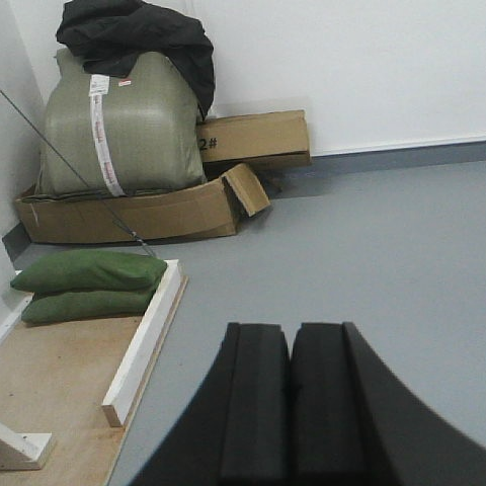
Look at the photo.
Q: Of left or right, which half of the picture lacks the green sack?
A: Right.
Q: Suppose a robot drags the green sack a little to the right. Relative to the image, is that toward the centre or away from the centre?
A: Toward the centre.
